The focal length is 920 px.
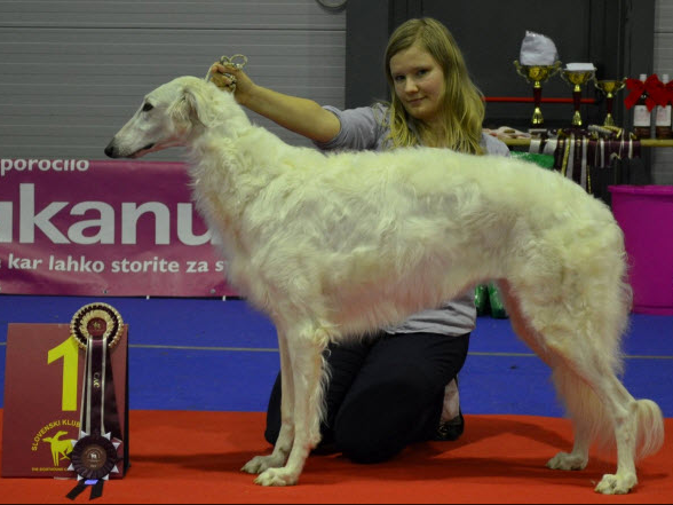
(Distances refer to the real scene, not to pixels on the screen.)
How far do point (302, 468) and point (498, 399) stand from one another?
171cm

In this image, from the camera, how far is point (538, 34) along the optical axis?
25.9 ft

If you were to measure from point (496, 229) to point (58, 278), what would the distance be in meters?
5.01

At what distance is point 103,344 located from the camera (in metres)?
3.02

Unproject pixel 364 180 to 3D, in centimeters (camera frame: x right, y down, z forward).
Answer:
(9, -24, 305)

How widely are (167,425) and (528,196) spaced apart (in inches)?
71.6

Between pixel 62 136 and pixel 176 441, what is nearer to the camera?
pixel 176 441

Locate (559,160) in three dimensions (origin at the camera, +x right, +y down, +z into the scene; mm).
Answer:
(1675, -689, 6892)

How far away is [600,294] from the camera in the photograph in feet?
9.67

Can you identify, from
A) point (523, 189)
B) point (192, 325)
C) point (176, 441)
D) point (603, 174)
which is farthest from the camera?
point (603, 174)

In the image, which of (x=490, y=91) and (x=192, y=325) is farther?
(x=490, y=91)

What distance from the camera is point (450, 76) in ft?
11.7

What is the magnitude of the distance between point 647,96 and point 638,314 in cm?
190

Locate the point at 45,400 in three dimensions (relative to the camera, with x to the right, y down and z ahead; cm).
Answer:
(-97, 49, 303)

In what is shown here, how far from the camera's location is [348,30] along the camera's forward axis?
8672 millimetres

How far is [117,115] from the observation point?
9134 millimetres

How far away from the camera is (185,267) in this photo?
7266mm

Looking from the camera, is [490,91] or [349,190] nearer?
[349,190]

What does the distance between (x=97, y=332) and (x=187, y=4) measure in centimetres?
652

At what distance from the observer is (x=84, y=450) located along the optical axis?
298cm

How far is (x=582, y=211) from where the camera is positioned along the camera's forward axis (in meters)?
2.98

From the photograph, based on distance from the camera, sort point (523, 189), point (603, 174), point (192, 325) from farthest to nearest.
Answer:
point (603, 174), point (192, 325), point (523, 189)

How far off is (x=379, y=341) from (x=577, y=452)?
0.88m
